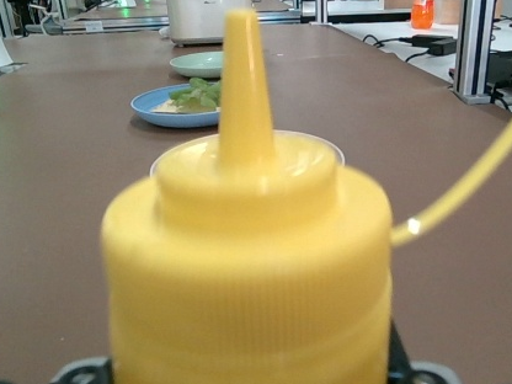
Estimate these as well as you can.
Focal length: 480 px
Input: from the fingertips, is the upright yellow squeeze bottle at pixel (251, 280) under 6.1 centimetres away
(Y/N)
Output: N
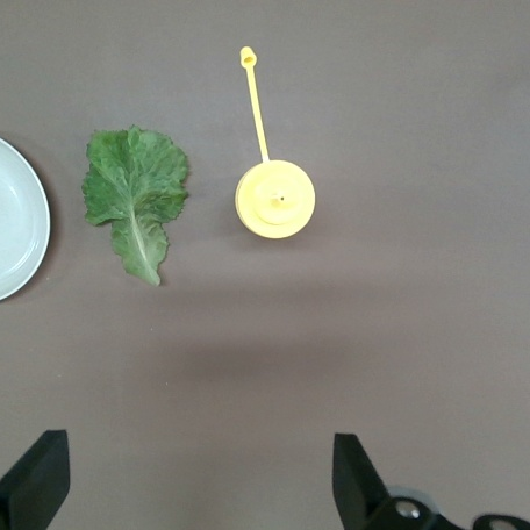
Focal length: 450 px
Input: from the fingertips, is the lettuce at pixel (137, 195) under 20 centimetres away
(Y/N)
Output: N
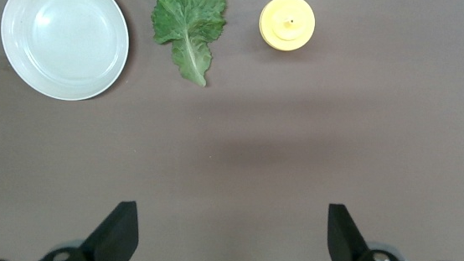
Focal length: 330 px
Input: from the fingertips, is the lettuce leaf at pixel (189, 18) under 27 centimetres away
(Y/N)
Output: N
